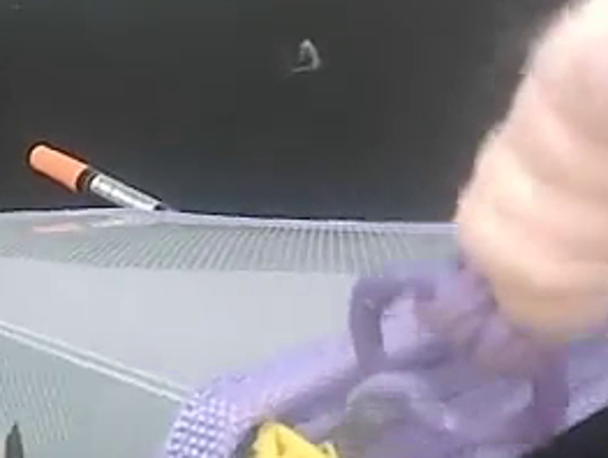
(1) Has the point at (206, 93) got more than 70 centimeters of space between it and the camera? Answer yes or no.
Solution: no
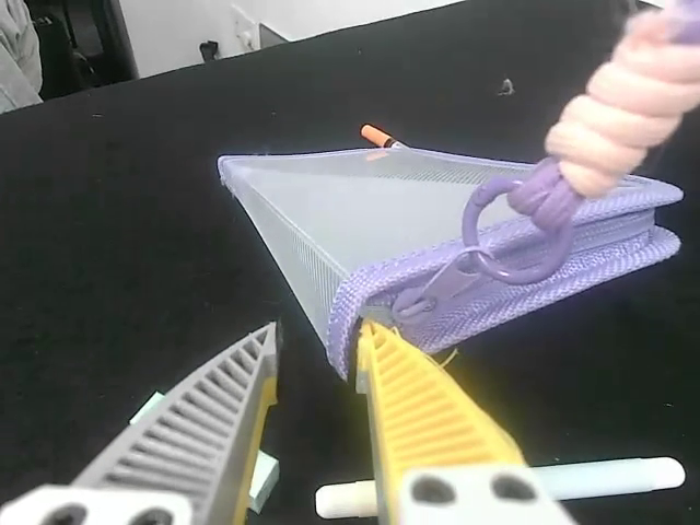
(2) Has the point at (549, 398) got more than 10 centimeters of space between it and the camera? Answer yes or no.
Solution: yes
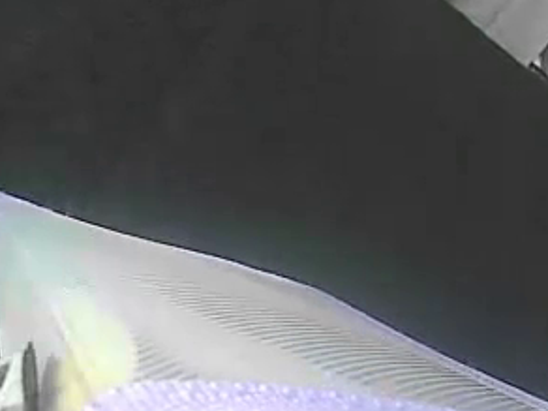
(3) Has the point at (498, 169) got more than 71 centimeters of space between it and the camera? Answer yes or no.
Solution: no
